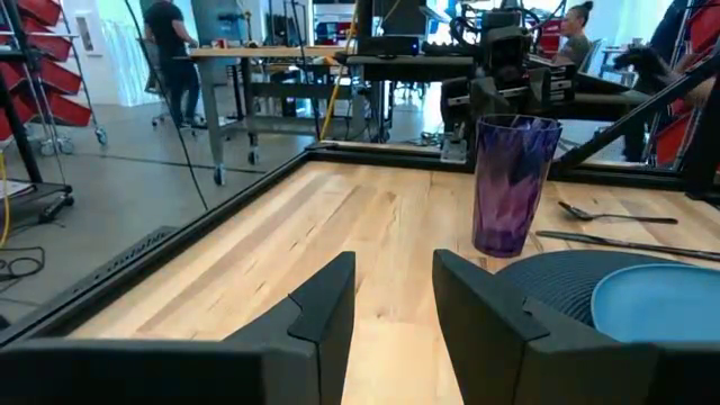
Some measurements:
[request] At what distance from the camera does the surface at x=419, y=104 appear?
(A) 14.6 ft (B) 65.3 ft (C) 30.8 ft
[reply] A
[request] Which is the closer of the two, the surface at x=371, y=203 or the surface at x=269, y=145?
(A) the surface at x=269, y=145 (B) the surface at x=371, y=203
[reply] B
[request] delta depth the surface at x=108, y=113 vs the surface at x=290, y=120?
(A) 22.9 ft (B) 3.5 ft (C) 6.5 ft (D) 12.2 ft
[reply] C
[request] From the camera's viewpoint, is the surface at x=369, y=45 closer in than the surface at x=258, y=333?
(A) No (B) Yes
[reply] A
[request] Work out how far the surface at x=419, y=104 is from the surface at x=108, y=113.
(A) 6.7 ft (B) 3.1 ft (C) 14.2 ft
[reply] C
